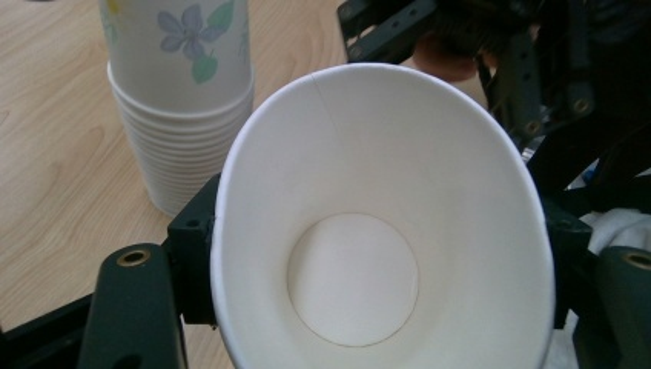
> How far away from the viewer does point (137, 122) sit? A rough figure will do.
166 mm
> What distance is point (333, 202) from the camera at? A rough figure will do.
131 mm
> Work out how far point (421, 54) is from the camera's viewpoint. A rough figure will do.
183 mm
> Of the two, point (381, 223) and point (461, 265), which one is farther back?
point (381, 223)
> Estimate the camera's range to point (416, 105). A rough figure will do.
91 mm
> Please determine how far apart point (137, 122) and point (461, 265) are. A rough figure will do.
161 mm
> What's the distance to point (441, 111) from the camera position? A rough figure will do.
89 mm
> Using depth, how far is point (416, 105) from point (421, 54)? A rough figure will do.
108 mm
